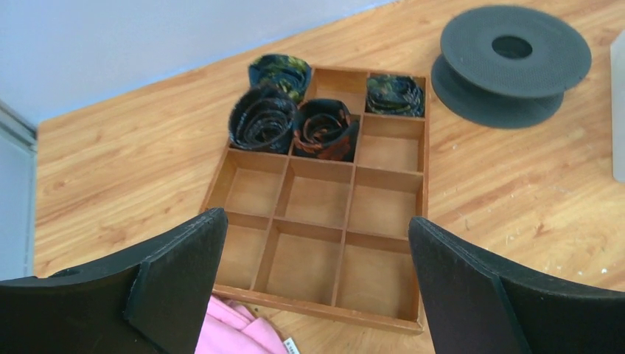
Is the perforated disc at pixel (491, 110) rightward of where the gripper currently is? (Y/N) Y
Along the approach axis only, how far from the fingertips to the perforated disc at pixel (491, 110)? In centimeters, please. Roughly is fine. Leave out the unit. 31
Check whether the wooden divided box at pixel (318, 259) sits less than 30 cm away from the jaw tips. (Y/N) Y
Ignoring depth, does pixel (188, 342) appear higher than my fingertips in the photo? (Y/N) N
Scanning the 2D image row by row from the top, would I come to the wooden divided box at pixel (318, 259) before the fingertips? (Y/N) N
